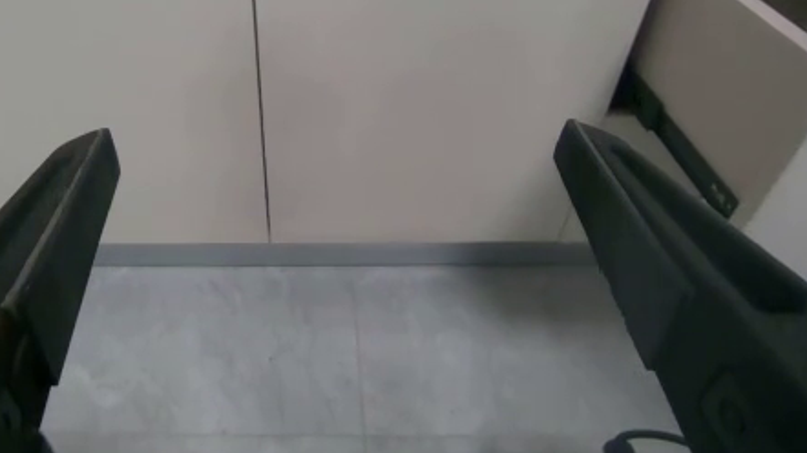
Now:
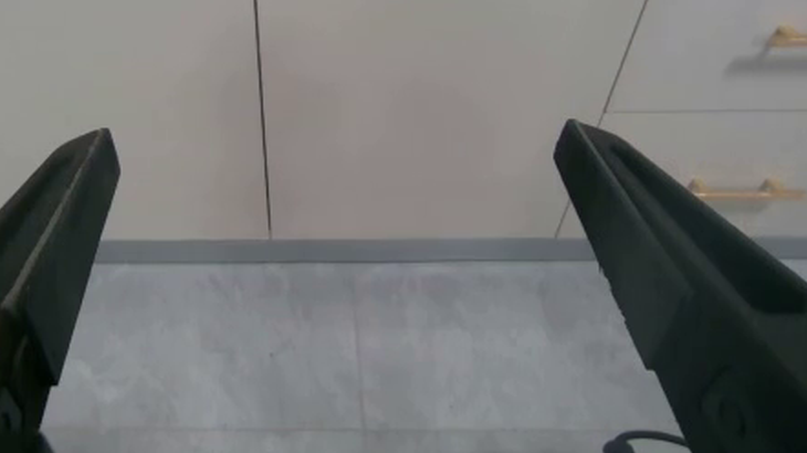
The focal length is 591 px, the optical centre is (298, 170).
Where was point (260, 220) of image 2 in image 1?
[259, 223]
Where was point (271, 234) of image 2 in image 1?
[270, 238]
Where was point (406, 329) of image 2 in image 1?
[406, 333]
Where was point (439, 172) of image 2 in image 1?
[439, 175]
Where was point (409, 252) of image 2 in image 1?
[410, 255]
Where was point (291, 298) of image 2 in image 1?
[290, 302]
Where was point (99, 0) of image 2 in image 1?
[96, 3]
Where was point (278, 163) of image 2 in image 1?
[277, 166]
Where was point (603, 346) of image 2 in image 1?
[605, 349]
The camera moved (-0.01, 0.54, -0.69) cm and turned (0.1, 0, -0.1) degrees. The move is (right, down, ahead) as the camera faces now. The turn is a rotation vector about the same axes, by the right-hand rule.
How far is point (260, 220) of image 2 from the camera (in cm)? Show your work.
In image 1: (259, 223)
Lens distortion: small
Corrected for the turn = (259, 223) rotated by (-0.1, 0, 0.1) degrees = (259, 224)
Parallax in y = 224 - 220 = 4 px, too small to triangulate
Depth by eye ≈ 84.4 cm
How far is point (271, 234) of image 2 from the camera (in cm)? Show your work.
In image 1: (270, 238)
Lens distortion: small
Corrected for the turn = (270, 238) rotated by (-0.1, 0, 0.1) degrees = (270, 239)
Parallax in y = 239 - 234 = 5 px, too small to triangulate
Depth by eye ≈ 86.6 cm
